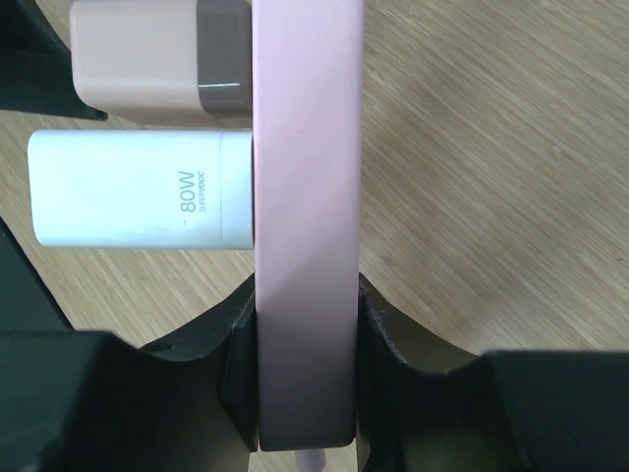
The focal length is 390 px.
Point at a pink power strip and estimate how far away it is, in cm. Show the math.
Pixel: (307, 41)
Opposite edges: (255, 225), (359, 225)
Size in pixels = 359 - 255 = 104 px
True size: about 2.6 cm
Depth = focal length * true size / size in pixels = 390 * 2.6 / 104 = 9.8 cm
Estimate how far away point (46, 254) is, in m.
0.362
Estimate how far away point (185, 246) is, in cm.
9.7
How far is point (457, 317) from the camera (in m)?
0.249
